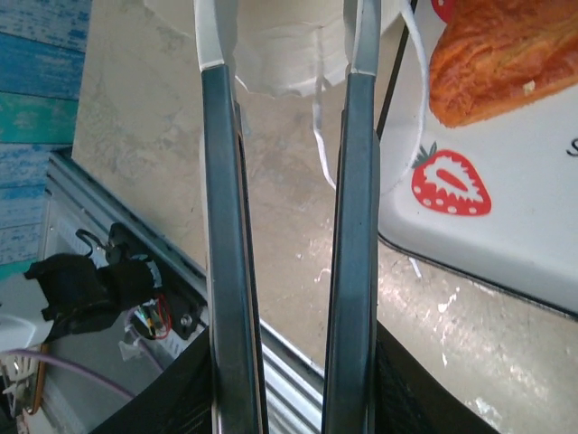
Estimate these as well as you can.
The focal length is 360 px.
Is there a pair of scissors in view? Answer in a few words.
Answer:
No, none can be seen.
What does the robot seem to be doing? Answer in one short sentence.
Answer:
It seems to be reaching for or handling a white item with a thin loop on a table.
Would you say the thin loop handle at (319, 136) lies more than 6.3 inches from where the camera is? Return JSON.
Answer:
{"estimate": true}
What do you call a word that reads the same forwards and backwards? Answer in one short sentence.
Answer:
It is called a palindrome.
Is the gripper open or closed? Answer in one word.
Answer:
Open
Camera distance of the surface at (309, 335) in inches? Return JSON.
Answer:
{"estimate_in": 14.2}
